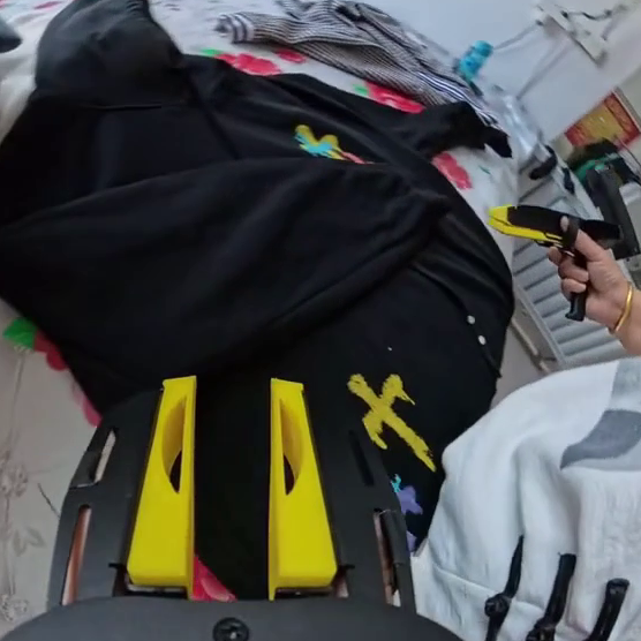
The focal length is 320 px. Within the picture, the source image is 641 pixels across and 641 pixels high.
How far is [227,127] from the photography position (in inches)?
15.33

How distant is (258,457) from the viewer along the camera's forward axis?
0.868 feet

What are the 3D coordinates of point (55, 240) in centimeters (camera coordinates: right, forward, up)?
(-23.7, 23.4, 8.8)

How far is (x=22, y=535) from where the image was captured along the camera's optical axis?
5.96 inches

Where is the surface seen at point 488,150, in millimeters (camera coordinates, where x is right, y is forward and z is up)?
(557, 938, 552)

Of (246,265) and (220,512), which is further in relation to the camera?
(246,265)

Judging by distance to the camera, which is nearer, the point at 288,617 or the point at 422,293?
the point at 288,617

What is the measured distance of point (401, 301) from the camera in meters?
0.410

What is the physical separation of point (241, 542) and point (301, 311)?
8.97 inches

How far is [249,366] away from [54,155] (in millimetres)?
322

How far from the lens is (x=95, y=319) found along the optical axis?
240mm

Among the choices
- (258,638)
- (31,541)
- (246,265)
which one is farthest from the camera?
(246,265)

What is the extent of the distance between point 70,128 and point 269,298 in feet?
1.009

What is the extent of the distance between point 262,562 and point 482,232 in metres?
0.624

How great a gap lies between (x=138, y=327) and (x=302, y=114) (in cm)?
42.8

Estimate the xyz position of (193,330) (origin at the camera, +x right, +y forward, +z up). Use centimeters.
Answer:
(-11.3, 27.5, -0.6)

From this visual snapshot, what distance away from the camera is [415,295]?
427 millimetres

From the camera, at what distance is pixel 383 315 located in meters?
0.387

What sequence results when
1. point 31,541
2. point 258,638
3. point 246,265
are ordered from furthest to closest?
point 246,265
point 31,541
point 258,638

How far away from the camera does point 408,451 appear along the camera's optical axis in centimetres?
33.1

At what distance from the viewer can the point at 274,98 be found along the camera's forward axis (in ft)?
1.536

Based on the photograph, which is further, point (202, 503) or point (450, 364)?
point (450, 364)

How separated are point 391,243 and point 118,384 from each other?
0.362 metres
